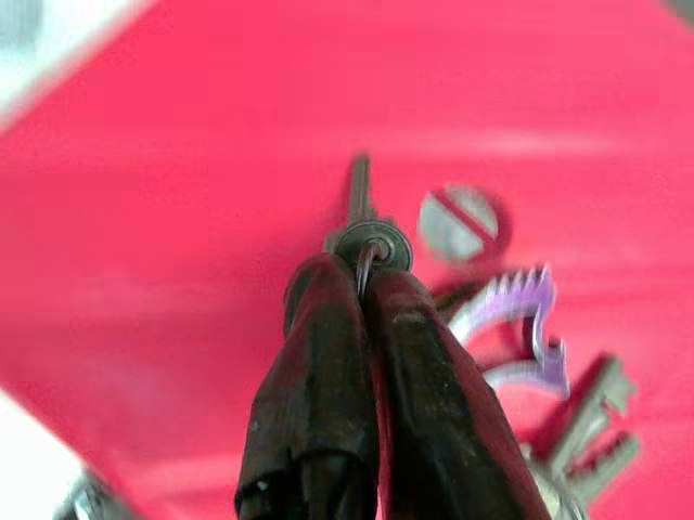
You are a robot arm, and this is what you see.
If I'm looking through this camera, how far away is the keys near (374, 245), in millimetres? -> About 99 mm from the camera.
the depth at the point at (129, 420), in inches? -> I'd estimate 5.0 in.
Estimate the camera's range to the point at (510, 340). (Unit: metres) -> 0.138 m from the camera.
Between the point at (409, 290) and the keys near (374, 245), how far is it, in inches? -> ~1.0 in
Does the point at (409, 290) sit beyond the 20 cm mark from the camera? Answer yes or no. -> No
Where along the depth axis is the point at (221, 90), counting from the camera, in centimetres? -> Approximately 13.0 cm.
